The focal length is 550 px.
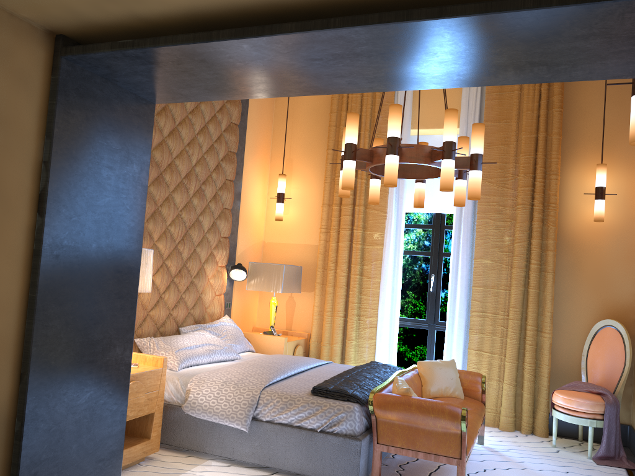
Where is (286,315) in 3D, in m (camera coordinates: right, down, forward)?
(-0.36, 0.77, 6.35)

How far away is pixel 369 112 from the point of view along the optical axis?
5.97 metres

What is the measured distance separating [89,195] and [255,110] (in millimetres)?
4100

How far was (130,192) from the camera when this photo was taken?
2554 mm

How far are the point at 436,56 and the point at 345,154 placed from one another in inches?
76.7

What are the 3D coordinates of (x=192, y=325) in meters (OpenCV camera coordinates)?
(-1.15, 0.70, 5.06)

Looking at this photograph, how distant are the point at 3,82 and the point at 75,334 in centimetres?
101

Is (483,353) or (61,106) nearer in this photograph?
(61,106)

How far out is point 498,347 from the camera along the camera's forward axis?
5.36 m

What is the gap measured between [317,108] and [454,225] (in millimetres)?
2129

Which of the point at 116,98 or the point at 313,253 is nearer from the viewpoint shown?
the point at 116,98

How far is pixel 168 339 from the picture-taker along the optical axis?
4492 millimetres

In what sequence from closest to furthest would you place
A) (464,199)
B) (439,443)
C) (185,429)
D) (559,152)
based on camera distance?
(439,443) → (185,429) → (464,199) → (559,152)

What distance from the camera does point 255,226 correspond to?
6338 mm

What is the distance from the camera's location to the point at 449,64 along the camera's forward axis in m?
1.94

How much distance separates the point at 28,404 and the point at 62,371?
0.19 meters

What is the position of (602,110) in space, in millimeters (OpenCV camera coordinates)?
(2748, -1346, 5301)

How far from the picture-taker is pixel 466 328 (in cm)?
554

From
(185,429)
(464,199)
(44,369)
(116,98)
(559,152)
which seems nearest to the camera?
(44,369)

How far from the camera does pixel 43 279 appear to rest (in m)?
2.13

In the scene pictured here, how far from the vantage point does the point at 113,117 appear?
2.43 metres

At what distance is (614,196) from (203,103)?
3.96 meters
